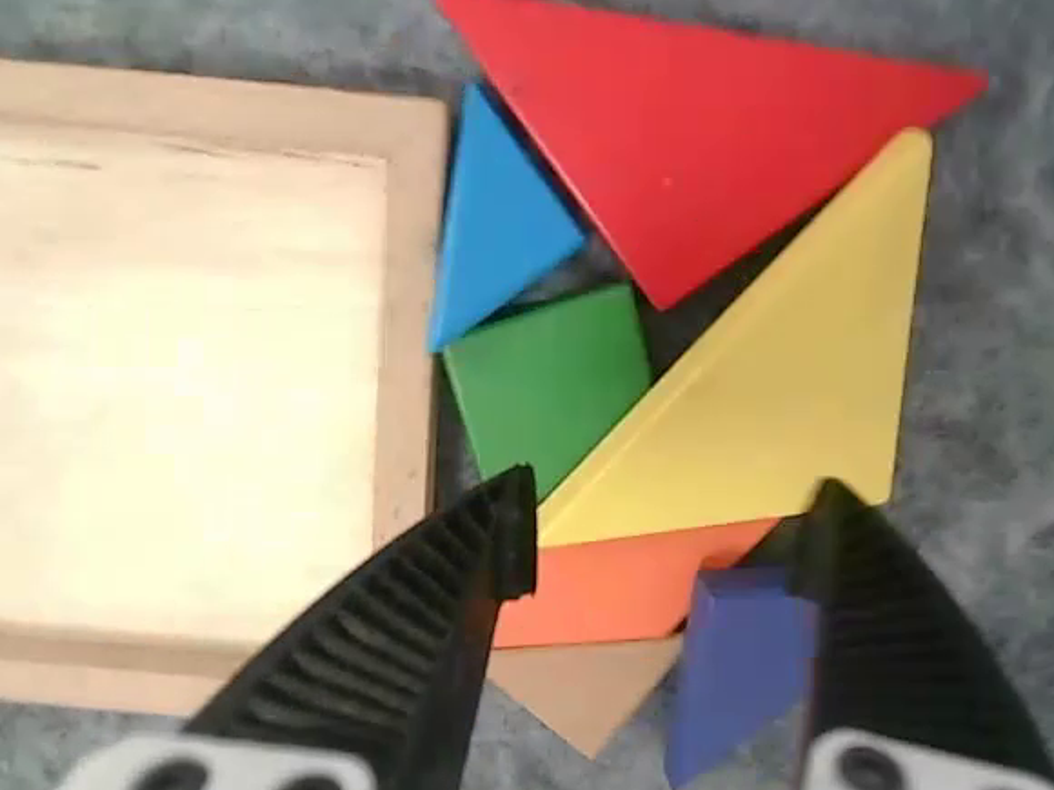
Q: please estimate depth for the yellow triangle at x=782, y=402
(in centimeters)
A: 14.8
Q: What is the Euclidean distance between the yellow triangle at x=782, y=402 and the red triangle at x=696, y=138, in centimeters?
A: 4.9
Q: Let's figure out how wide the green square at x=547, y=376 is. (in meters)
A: 0.035
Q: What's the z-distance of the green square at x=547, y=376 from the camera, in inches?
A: 6.0
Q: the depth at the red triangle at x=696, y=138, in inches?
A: 5.7
